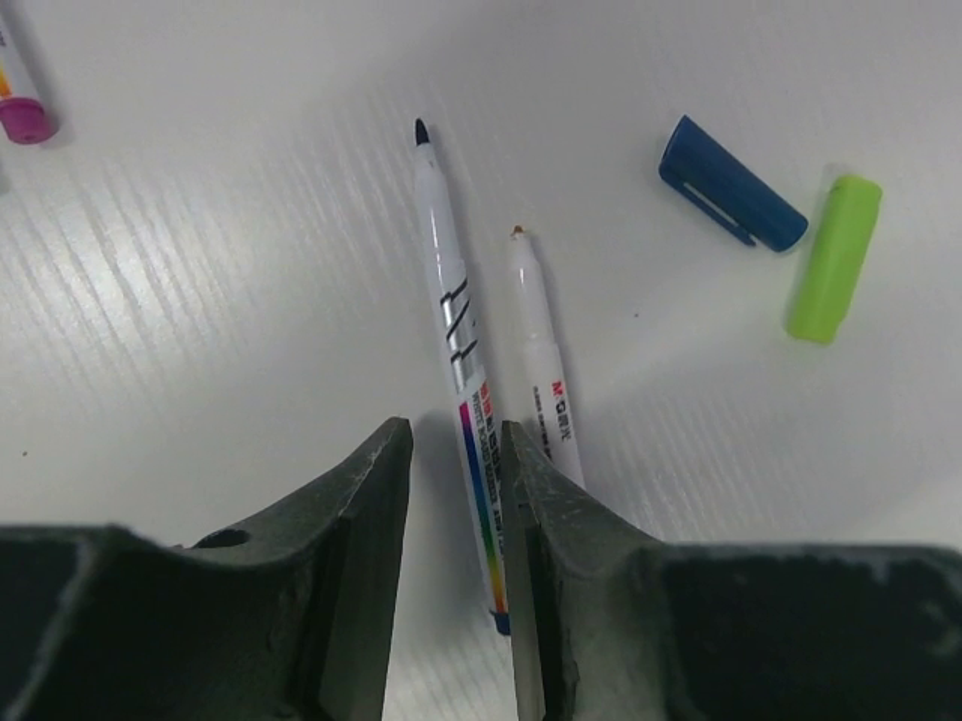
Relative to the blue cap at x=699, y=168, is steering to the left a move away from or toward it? away from
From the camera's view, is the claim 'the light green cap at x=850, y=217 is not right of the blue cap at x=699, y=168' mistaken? yes
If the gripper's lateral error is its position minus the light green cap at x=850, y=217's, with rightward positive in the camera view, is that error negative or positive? negative
